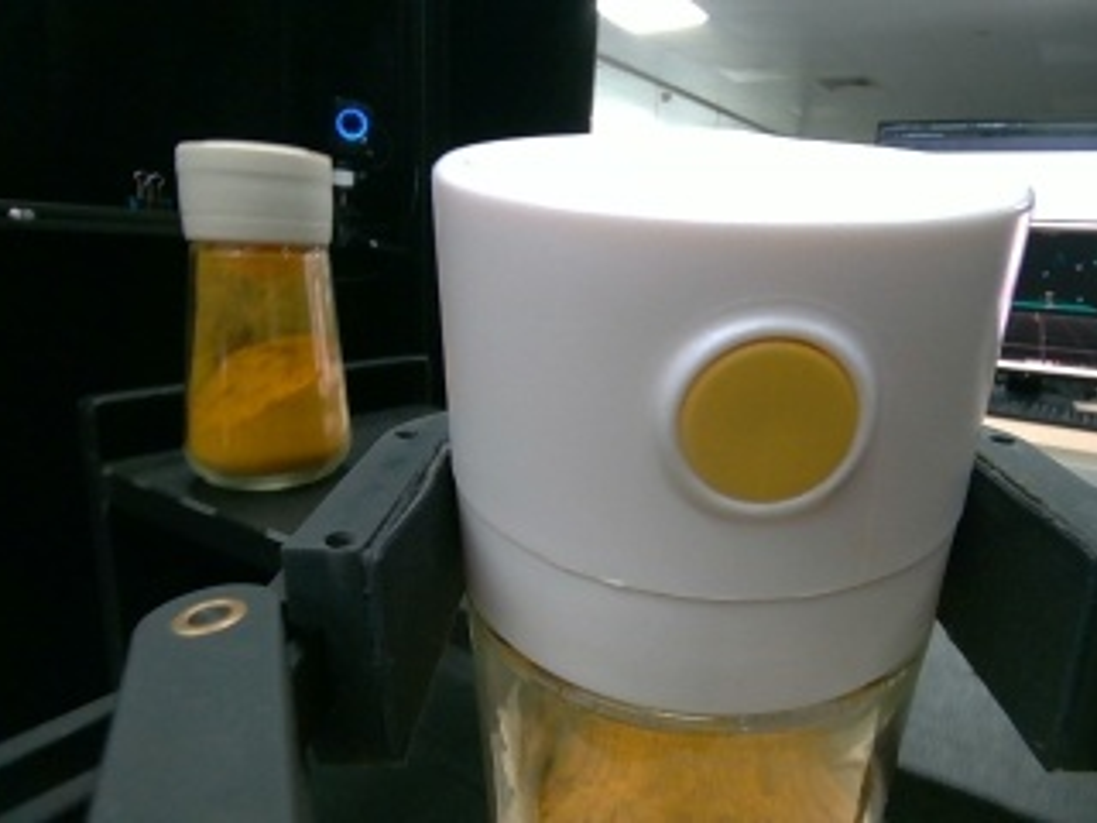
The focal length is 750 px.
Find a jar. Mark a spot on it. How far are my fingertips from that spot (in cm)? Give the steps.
Where the fingertips would meet: at (682, 454), depth ≈ 11.2 cm
Jar: at (269, 420), depth ≈ 27.6 cm
Ahead = object depth − fingertip depth = 27.6 − 11.2 = 16.4 cm
Right of the fingertips ≈ -14.0 cm
Down from the fingertips ≈ -0.3 cm
Total distance = √(ahead² + right² + down²) = √(16.4² + (-14.0)² + (-0.3)²) = 21.6 cm
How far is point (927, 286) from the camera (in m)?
0.060
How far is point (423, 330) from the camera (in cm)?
135.6
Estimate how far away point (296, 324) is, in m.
0.278
